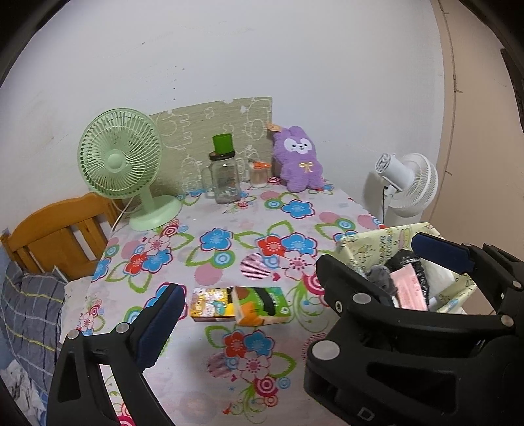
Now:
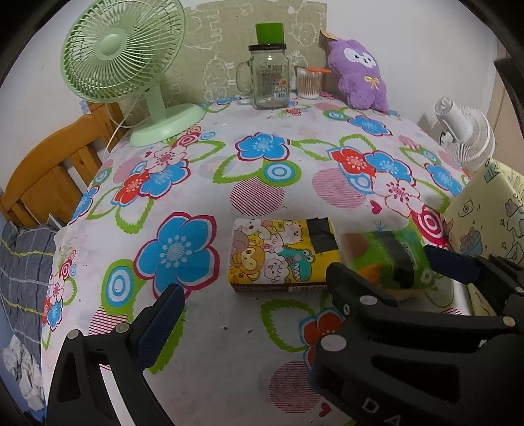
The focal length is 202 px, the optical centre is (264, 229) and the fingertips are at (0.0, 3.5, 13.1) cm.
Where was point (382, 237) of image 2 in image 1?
[258, 290]
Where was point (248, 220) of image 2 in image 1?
[199, 288]
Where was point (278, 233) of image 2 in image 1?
[212, 294]
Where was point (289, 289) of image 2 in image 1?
[216, 319]
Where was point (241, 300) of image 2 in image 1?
[196, 325]
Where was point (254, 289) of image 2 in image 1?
[202, 319]
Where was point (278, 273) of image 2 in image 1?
[210, 311]
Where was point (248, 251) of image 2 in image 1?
[198, 302]
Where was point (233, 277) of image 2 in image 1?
[191, 313]
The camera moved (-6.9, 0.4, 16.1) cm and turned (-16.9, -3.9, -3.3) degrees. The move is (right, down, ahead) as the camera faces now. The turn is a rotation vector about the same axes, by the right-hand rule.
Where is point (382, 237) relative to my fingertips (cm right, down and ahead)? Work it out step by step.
Match in image 1: (258, 290)
Lens distortion: too large to triangulate
Estimated depth ≈ 12.6 cm
Right of the camera ≈ 8.4 cm
Down from the camera ≈ 0.6 cm
Offset = (right, down, depth) - fingertips = (8.4, 0.6, 12.6) - (0.0, 3.5, 13.1) = (8.4, -2.9, -0.5) cm
If I closed now, would that point be between the fingertips? no
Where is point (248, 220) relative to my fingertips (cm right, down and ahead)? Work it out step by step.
Match in image 1: (199, 288)
Lens distortion: too large to triangulate
Estimated depth ≈ 14.7 cm
Right of the camera = (x - centre x) · depth / focal length = (248 - 264) · 14.7 / 202 = -1.2 cm
Down from the camera = (y - centre y) · depth / focal length = (220 - 229) · 14.7 / 202 = -0.7 cm
Offset = (right, down, depth) - fingertips = (-1.2, -0.7, 14.7) - (0.0, 3.5, 13.1) = (-1.2, -4.2, 1.6) cm
If I closed now, would that point be between the fingertips? no
